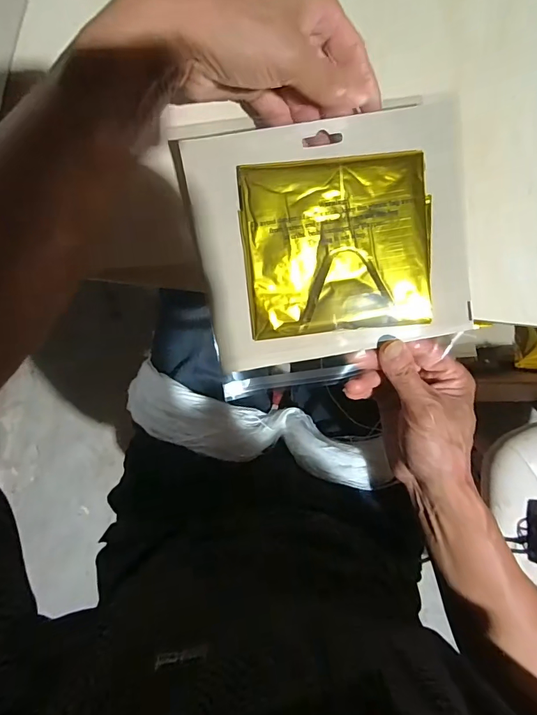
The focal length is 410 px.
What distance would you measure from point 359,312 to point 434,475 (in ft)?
0.447

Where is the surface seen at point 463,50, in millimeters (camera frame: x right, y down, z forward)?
(155, -246, 298)

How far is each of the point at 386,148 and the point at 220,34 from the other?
0.137m

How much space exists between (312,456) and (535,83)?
0.395 metres

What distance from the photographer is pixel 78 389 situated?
3.518 feet

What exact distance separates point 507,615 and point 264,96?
433 mm

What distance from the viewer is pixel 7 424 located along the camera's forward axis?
3.558 feet

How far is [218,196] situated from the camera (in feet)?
0.887

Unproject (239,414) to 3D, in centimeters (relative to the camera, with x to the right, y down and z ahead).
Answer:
(-3.0, 5.7, 43.8)

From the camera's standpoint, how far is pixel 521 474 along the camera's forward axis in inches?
26.41

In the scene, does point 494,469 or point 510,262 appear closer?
point 510,262

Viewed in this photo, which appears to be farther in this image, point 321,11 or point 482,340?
point 482,340

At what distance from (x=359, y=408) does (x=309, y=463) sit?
0.272ft

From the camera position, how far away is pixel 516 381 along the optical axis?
3.515 ft

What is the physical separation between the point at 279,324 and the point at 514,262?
191 mm

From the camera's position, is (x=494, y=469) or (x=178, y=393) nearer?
(x=178, y=393)

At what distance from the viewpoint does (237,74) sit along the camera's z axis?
0.209m

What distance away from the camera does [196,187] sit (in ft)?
0.872

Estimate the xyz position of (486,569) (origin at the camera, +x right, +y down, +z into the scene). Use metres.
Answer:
(0.170, 0.162, 0.335)

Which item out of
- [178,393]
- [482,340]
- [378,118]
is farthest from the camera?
[482,340]

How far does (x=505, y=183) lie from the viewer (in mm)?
302

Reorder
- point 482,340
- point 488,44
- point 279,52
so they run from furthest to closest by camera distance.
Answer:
point 482,340 > point 488,44 > point 279,52

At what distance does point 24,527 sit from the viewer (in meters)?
1.053
